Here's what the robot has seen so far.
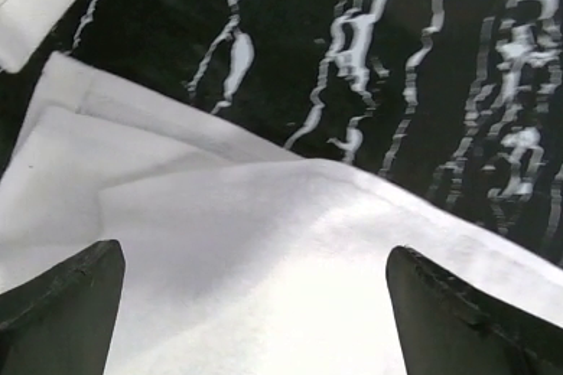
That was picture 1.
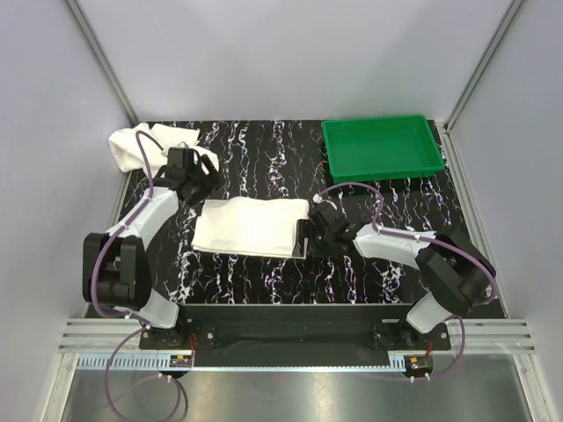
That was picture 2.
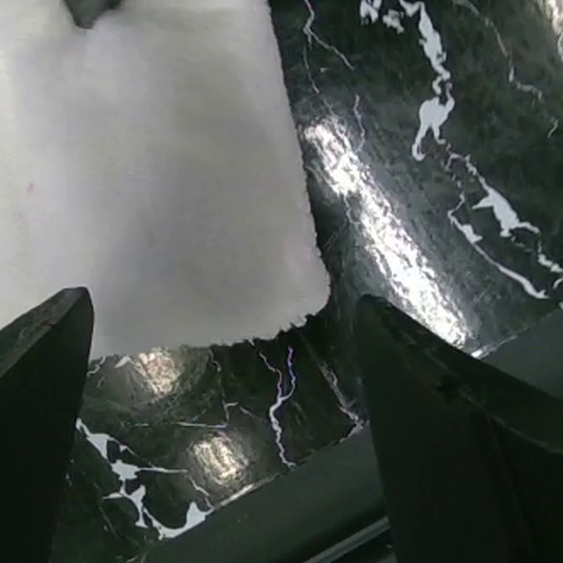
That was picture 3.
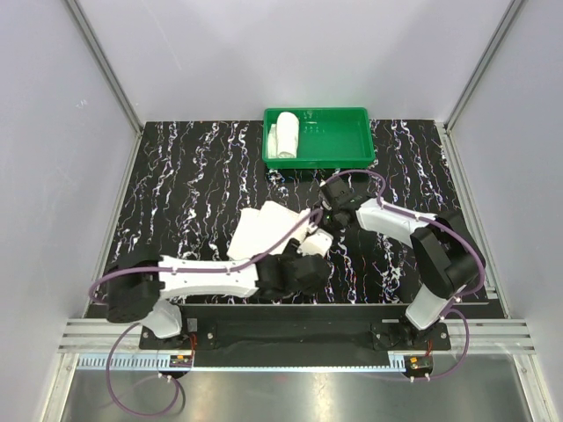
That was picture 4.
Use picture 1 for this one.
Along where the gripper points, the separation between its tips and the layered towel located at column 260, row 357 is 3 centimetres.
